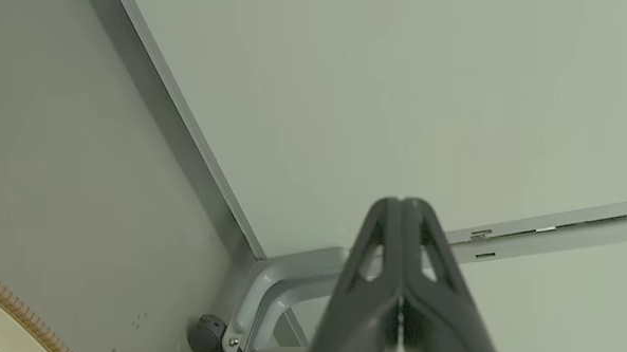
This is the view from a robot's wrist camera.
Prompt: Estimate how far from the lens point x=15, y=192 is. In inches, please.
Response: Estimated at 25.1in.

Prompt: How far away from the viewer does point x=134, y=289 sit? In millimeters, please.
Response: It's 779mm away.

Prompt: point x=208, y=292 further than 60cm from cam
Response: yes

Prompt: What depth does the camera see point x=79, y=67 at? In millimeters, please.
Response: Roughly 770mm from the viewpoint.

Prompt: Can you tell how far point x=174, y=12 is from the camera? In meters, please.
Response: I'd say 0.775m.

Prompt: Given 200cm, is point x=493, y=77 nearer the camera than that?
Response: yes

